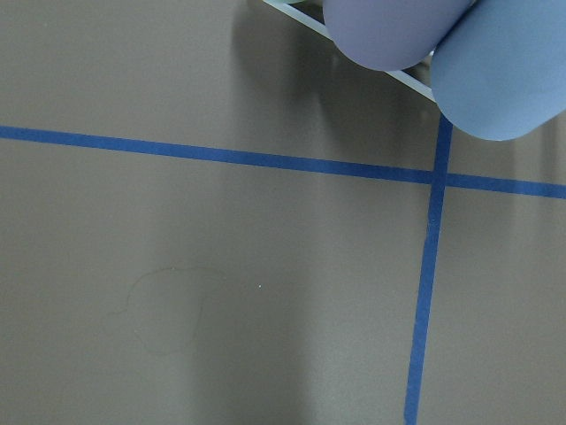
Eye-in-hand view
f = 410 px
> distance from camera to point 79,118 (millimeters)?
About 330 mm.
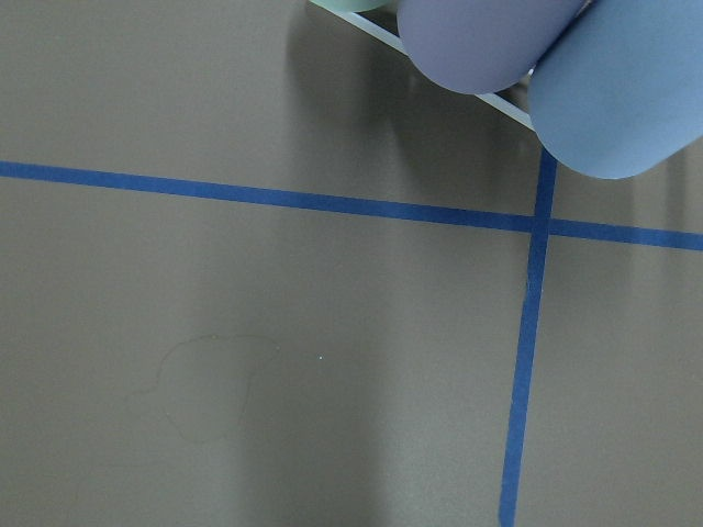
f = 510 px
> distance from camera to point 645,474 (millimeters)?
About 305 mm.
